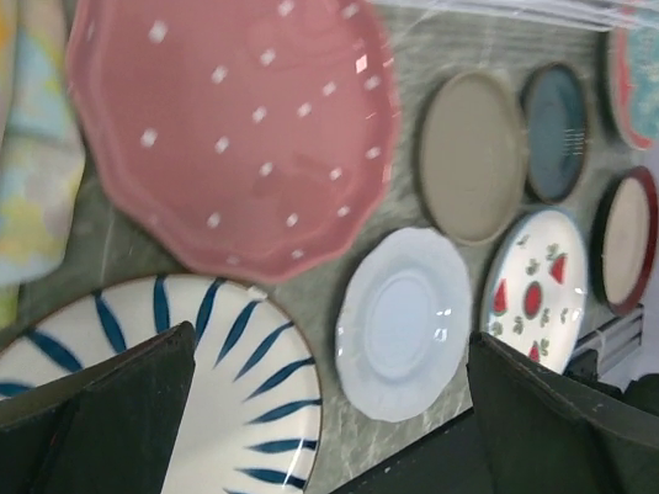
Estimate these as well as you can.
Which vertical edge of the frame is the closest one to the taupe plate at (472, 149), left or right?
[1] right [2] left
[1] right
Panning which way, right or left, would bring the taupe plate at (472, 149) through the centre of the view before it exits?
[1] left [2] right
[2] right
